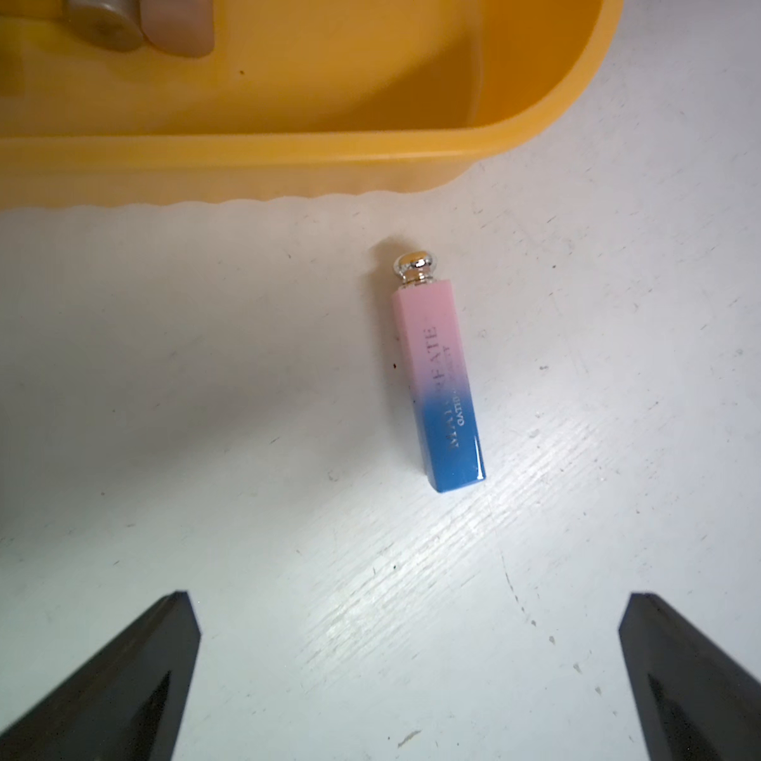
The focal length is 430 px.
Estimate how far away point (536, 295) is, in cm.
17.5
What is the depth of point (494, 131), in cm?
10.1
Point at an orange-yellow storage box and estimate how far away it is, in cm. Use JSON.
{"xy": [216, 159], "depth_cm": 9.0}
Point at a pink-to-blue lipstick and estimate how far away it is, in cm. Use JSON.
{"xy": [437, 375], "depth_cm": 14.9}
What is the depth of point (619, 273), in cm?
18.3
